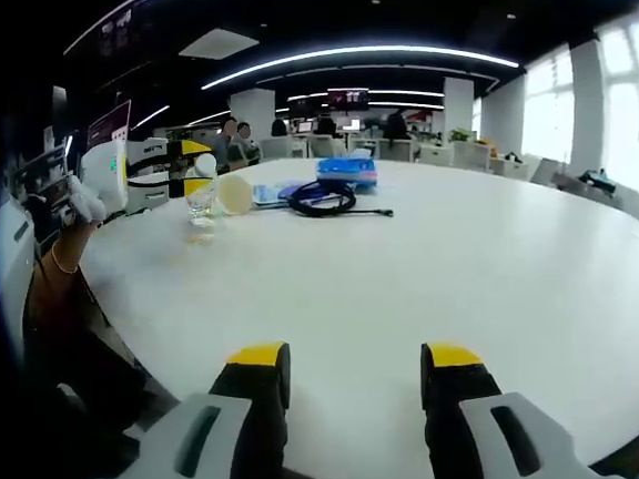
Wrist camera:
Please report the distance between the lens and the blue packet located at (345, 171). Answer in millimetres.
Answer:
Close to 495 mm.
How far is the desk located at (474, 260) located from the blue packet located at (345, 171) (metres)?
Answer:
Close to 0.34 m.
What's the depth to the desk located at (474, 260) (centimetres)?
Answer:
Roughly 24 cm from the viewpoint.
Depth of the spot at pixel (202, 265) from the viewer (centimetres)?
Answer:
Around 27 cm.
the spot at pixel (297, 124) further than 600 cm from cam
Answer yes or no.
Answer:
No
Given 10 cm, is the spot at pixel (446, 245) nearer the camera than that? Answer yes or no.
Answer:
No
